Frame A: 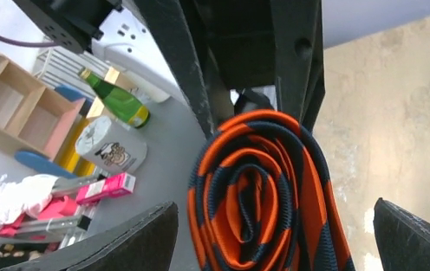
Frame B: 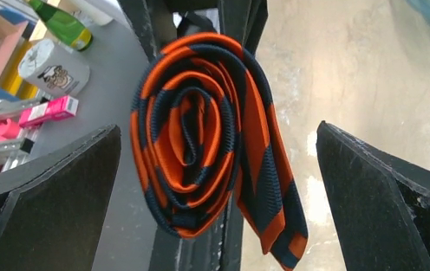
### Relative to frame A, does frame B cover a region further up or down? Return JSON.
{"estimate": "down"}

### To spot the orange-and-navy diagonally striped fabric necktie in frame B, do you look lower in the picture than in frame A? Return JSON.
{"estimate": "no"}

